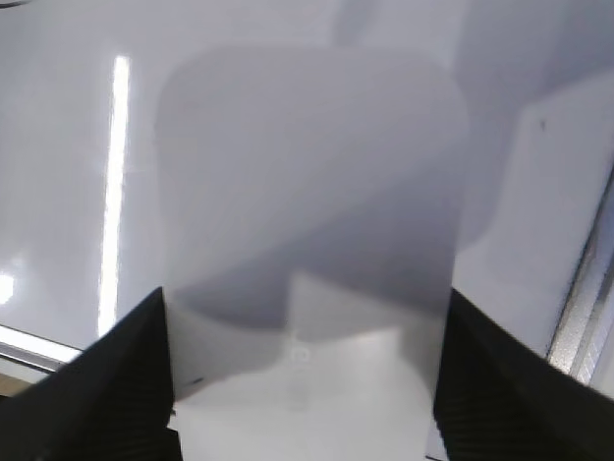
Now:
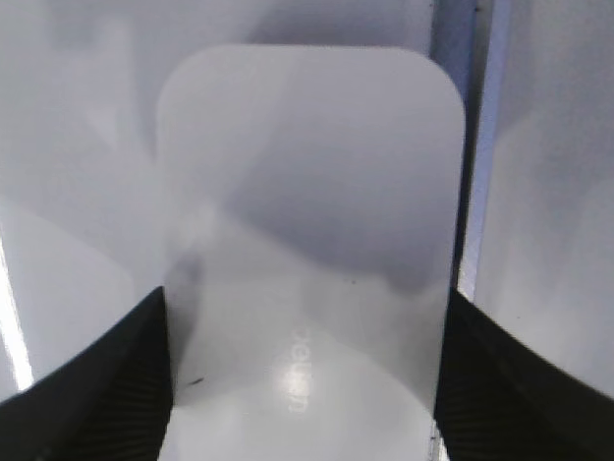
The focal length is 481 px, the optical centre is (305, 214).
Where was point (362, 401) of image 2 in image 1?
out of view
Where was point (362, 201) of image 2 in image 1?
out of view
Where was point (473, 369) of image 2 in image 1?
on the gripper
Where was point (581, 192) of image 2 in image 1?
out of view
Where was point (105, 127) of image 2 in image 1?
out of view
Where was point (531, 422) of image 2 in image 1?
on the gripper
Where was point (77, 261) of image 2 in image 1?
out of view
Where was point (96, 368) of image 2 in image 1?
on the gripper
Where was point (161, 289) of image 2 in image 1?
on the gripper
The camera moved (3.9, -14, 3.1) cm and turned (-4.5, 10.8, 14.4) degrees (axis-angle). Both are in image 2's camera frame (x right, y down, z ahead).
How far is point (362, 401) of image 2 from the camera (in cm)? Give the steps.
Same point in image 1: out of view, so can't triangulate
Estimated depth ≈ 10.8 cm
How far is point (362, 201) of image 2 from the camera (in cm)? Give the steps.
Same point in image 1: out of view, so can't triangulate
Estimated depth ≈ 9.6 cm
